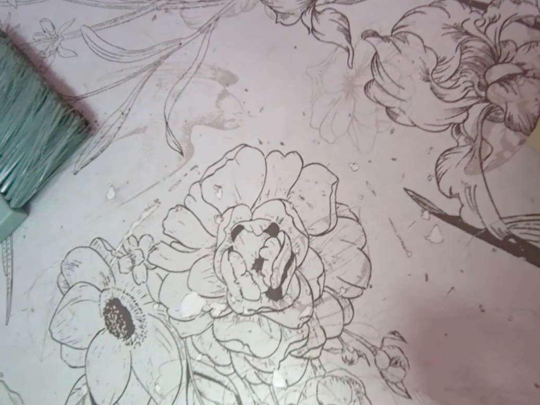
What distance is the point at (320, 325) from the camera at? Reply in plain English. It's roughly 6.0 in from the lens.
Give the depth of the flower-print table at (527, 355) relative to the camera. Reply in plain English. About 4.8 in from the camera.
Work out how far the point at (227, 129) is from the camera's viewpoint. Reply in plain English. Approximately 7.7 in.
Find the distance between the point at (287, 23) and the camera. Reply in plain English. Estimated at 7.9 in.
